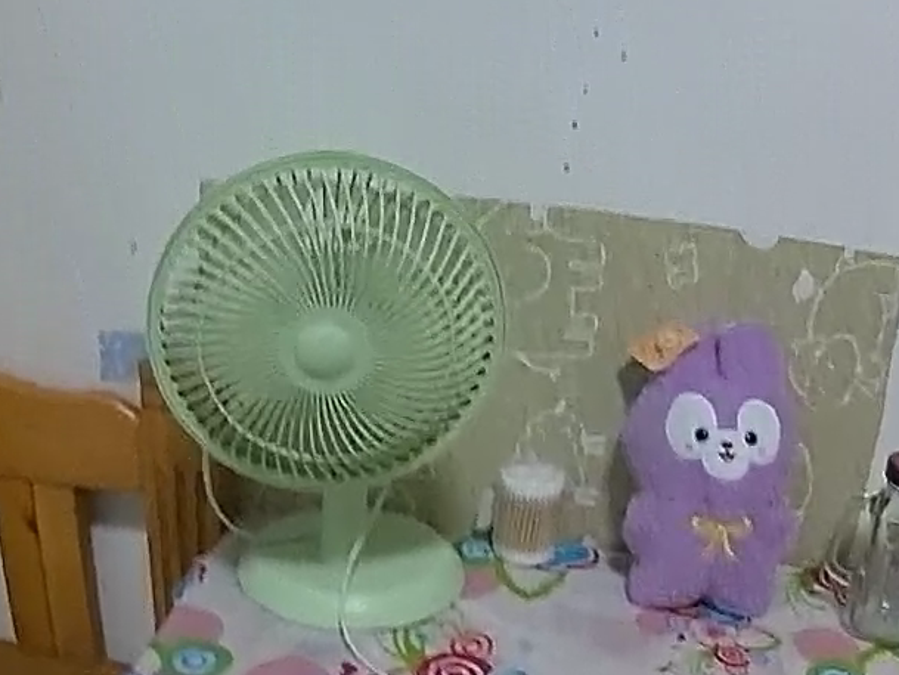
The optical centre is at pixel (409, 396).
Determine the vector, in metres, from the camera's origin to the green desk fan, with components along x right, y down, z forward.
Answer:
(-0.054, -0.077, 0.514)
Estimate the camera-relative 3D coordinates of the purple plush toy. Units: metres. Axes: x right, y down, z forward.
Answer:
(0.212, -0.001, 0.658)
